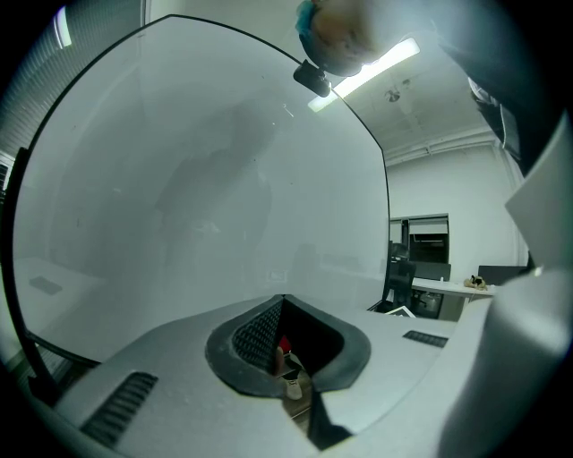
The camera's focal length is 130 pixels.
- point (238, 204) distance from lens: 18 cm
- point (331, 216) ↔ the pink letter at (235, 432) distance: no pink letter in this image
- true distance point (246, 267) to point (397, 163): 318 cm
